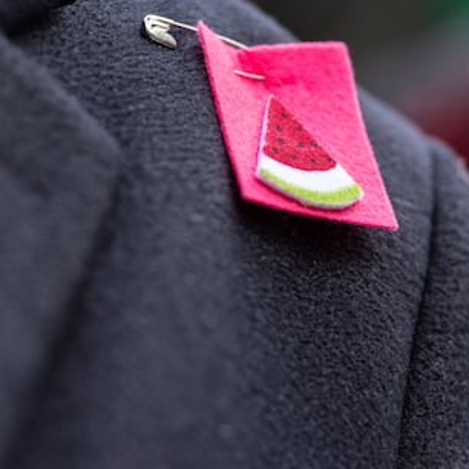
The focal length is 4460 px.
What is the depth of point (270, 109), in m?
0.97
